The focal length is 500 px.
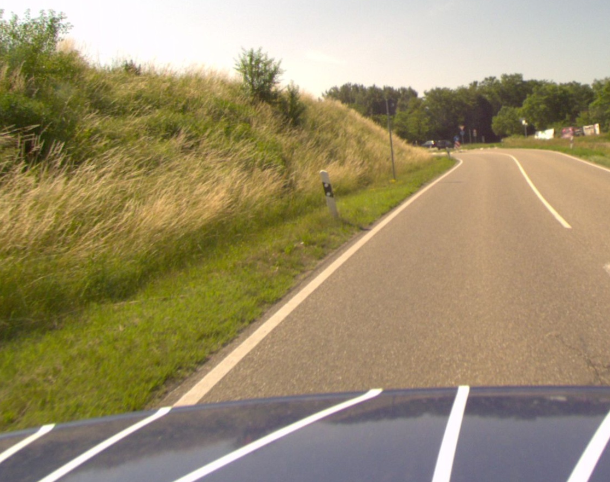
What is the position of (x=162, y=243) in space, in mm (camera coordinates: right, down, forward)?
(-1737, -33, 7688)

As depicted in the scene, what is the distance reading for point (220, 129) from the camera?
568 inches

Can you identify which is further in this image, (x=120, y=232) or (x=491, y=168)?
(x=491, y=168)

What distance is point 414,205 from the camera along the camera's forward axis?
11567 mm

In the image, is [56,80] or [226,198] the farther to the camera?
[56,80]

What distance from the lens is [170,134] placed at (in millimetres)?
13155

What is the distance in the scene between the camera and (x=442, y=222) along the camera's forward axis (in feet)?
30.1

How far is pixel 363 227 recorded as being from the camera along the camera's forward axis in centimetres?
898

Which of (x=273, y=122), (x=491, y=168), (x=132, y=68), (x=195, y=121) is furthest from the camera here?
(x=491, y=168)

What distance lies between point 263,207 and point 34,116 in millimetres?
3948

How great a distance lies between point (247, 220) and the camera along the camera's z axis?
9702 mm

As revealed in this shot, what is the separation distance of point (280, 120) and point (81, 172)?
421 inches

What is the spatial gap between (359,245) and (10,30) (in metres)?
8.87

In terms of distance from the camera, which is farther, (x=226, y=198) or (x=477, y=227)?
(x=226, y=198)

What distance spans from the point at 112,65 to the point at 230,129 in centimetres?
504

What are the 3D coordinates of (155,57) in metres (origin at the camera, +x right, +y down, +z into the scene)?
(-4.37, -5.64, 16.58)

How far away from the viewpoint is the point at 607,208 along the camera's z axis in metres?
9.02

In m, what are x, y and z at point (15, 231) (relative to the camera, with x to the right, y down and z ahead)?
(-2.47, -0.17, 5.66)

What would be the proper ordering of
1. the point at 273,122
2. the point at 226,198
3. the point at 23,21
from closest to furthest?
the point at 226,198 → the point at 23,21 → the point at 273,122

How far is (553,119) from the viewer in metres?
64.7

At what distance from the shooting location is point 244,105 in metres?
20.8

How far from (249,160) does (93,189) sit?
17.4ft

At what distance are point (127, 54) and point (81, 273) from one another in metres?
14.3
